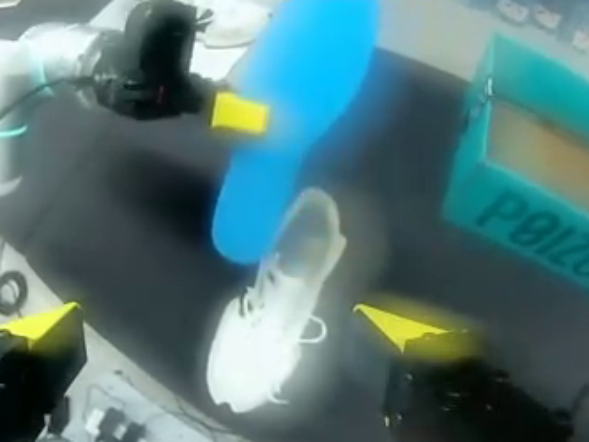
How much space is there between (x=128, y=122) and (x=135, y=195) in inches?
6.34

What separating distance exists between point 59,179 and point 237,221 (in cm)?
46.4

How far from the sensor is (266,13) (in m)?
0.65

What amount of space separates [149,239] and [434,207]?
0.44 m

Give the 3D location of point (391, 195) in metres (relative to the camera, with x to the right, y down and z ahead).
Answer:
(0.150, -0.036, 0.561)

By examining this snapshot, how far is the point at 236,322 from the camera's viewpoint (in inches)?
17.07

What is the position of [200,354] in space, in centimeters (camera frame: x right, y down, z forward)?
(-11.8, 18.1, 46.8)

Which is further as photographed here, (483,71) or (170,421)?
(170,421)

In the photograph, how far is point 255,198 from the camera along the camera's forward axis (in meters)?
0.30

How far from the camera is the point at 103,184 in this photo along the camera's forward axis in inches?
22.43

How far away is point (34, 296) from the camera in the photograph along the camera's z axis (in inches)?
48.41

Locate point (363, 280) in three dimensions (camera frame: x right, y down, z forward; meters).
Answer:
(0.097, 0.083, 0.510)

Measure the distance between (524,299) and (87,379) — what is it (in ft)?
4.14

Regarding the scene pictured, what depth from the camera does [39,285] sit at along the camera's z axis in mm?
1250

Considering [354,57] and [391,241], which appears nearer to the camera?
[354,57]

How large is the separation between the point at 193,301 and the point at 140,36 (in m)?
0.35

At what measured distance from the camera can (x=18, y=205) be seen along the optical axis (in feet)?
1.81

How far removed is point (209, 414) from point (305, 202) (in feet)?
0.99

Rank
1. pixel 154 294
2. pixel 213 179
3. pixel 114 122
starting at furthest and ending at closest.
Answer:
pixel 114 122 > pixel 213 179 > pixel 154 294

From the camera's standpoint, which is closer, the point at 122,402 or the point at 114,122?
the point at 114,122

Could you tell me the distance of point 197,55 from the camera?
683mm

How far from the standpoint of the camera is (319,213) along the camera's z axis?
0.44 meters

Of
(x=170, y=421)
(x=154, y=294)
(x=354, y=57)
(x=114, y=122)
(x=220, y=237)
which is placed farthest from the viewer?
(x=170, y=421)
